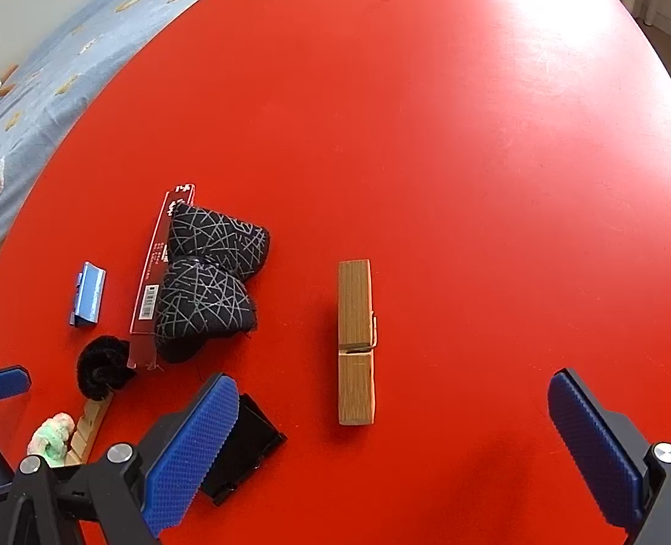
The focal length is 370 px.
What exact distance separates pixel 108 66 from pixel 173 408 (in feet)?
2.036

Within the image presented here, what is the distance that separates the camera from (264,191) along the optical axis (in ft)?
0.597

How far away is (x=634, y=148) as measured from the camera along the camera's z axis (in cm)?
14.6

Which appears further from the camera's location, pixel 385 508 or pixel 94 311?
pixel 94 311

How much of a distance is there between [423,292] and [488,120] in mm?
105

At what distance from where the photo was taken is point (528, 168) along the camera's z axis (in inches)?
6.09

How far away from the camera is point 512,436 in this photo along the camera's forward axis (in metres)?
0.108

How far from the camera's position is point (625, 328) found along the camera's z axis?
0.112m

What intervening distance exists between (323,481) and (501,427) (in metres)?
0.065

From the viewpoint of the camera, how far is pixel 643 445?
2.29 inches

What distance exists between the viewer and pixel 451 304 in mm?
136

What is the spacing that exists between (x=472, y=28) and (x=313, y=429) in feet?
0.909

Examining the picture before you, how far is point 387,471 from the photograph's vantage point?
0.374ft

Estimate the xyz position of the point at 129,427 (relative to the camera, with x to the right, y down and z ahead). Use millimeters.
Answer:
(-97, 69, 142)

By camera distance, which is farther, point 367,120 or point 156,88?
point 156,88

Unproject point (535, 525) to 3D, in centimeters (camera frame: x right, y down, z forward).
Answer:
(6.4, 8.7, 9.1)

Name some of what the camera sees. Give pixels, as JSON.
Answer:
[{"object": "pale blue printed sheet", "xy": [57, 78]}]

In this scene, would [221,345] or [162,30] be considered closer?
[221,345]
